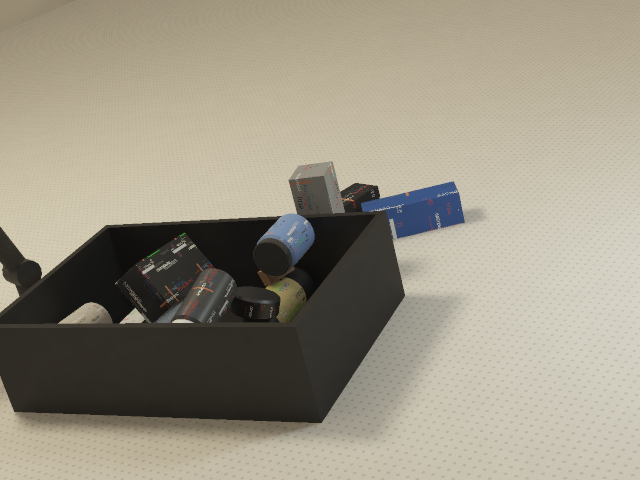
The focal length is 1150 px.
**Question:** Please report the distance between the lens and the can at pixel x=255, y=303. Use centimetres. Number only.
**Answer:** 191

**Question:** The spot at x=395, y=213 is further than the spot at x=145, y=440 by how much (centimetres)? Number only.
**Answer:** 47

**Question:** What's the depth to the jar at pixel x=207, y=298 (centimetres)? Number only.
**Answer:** 185

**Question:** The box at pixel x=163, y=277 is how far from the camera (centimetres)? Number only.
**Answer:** 195

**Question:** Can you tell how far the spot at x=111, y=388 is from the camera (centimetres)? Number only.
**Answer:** 190

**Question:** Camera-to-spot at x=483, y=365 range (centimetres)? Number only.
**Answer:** 180

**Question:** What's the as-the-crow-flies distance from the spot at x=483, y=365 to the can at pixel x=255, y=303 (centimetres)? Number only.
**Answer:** 39

